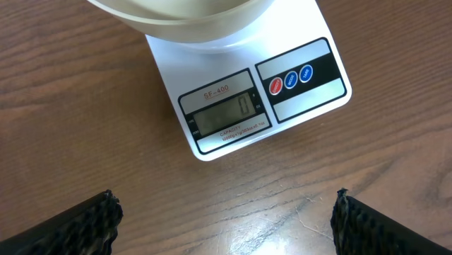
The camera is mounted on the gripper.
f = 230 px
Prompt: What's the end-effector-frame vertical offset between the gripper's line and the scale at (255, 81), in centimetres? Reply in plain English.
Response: The end-effector-frame vertical offset from the gripper line to the scale at (255, 81) comes out to 2.1 cm up.

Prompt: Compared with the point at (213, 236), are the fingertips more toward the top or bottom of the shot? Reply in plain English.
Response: The fingertips are closer to the top edge than the point at (213, 236).

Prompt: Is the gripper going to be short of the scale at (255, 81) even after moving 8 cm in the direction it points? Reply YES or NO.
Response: YES

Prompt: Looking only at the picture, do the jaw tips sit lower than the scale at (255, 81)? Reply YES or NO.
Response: YES.

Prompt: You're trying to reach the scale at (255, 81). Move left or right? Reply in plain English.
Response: To grasp the scale at (255, 81), the jaws have to slide right.

